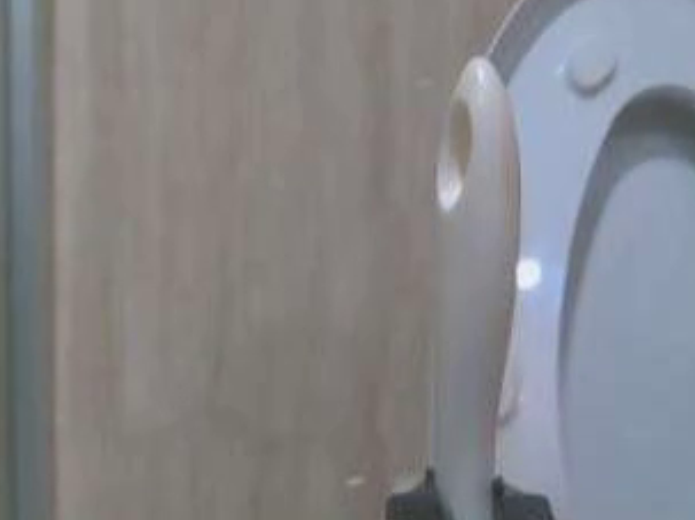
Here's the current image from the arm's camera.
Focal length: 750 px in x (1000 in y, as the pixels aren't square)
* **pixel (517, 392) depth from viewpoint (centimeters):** 52.3
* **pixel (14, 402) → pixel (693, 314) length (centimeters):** 73.5
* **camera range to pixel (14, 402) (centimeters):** 89.7
